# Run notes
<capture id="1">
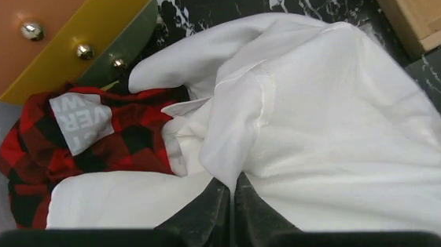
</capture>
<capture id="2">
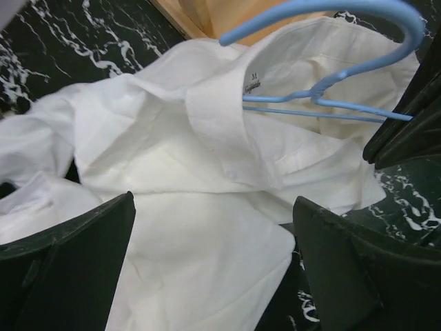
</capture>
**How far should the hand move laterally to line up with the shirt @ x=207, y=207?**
Estimate: 0.7cm left.

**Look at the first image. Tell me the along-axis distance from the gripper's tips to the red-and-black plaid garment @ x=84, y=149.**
11.4cm.

